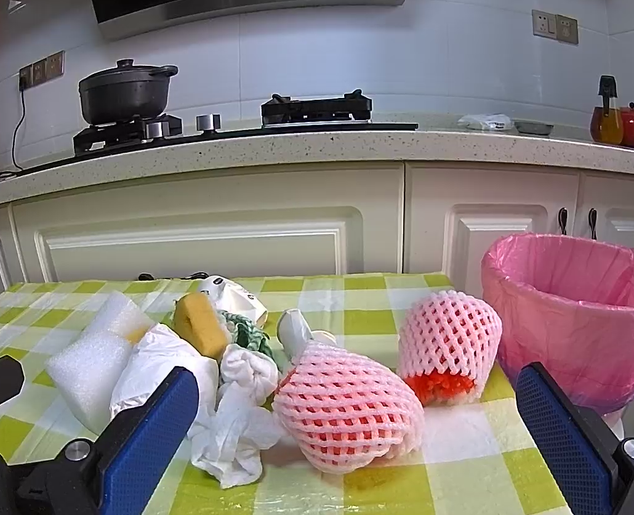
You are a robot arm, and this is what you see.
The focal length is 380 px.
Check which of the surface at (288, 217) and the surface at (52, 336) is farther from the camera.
the surface at (288, 217)
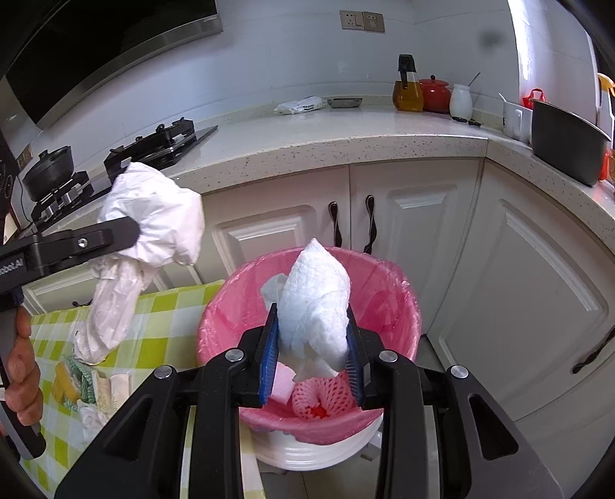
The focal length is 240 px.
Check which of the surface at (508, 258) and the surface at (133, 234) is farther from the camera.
the surface at (508, 258)
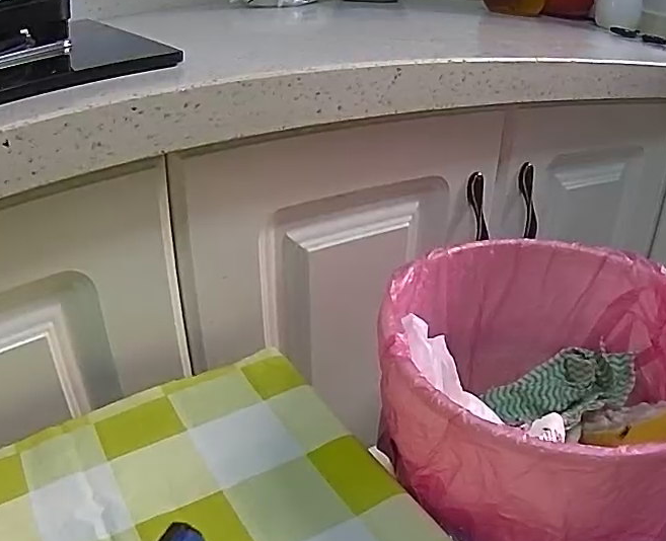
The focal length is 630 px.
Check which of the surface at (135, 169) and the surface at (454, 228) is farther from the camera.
the surface at (454, 228)
